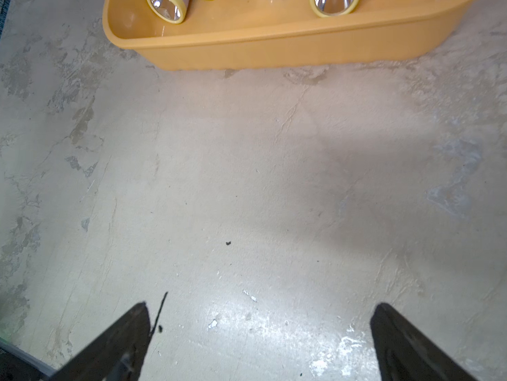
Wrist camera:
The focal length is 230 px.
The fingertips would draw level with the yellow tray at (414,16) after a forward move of 0.110m.
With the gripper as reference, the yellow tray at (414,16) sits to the right.
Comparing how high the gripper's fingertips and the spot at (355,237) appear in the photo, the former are lower.
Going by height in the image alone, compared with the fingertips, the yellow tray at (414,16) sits higher.
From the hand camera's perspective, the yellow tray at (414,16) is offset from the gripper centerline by 0.113m up.
